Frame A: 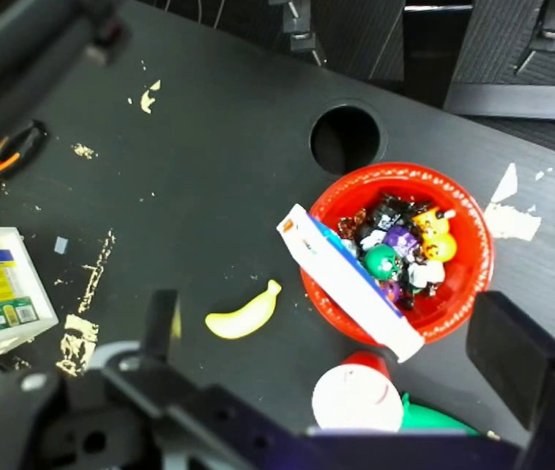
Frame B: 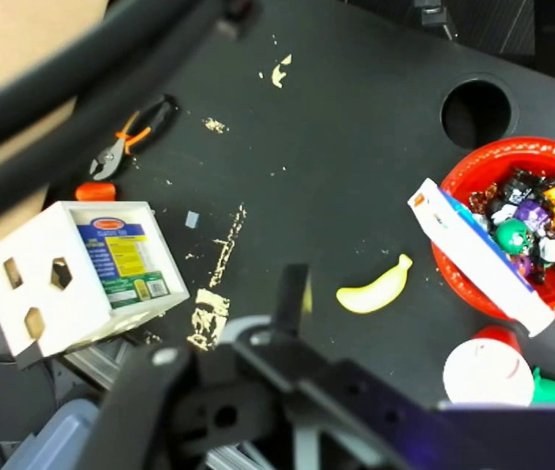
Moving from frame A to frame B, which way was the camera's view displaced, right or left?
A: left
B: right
A
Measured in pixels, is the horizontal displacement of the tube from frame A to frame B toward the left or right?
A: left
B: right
B
